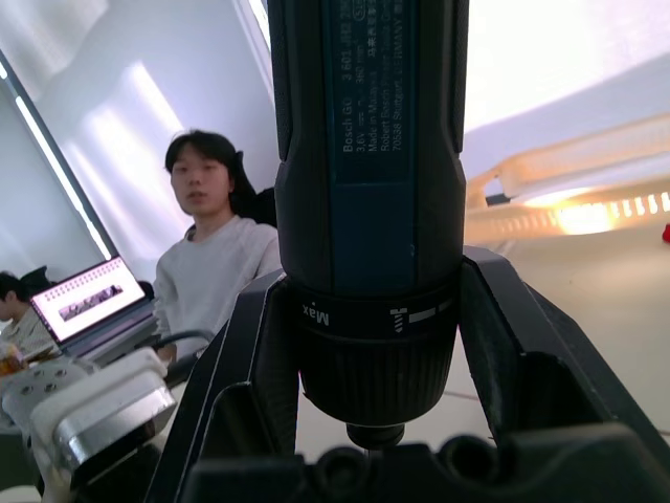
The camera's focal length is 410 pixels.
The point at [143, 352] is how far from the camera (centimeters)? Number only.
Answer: 16.4
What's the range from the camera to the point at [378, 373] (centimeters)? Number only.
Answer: 8.0
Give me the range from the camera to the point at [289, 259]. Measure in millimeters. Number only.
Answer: 80
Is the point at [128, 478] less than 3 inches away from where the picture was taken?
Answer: nope
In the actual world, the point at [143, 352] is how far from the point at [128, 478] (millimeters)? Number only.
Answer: 54
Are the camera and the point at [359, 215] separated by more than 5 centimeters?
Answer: yep
